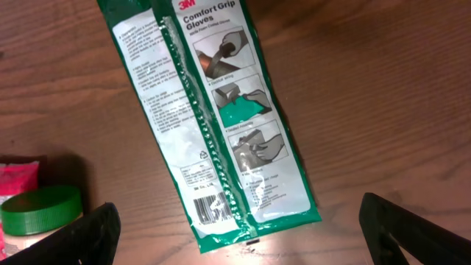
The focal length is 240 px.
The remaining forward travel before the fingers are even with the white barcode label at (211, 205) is 12.6 cm.
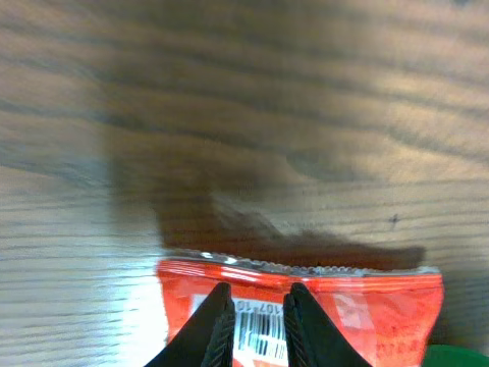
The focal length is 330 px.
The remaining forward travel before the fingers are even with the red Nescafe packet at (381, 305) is 2.0 cm.
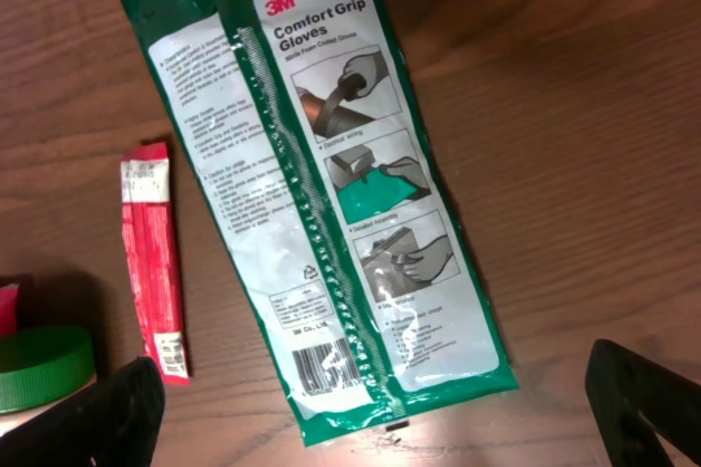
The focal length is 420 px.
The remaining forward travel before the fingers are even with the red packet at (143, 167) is 16.6 cm.
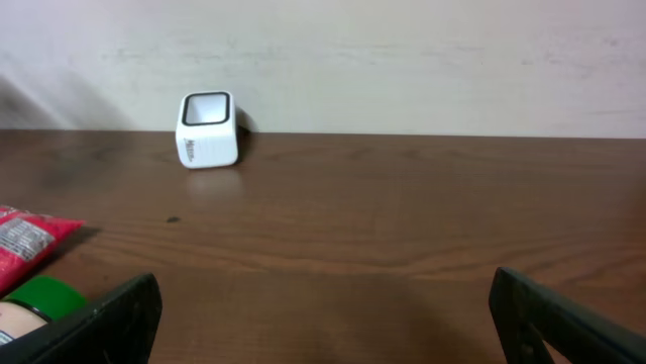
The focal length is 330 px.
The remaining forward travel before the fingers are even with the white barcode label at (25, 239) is 18.8 cm.
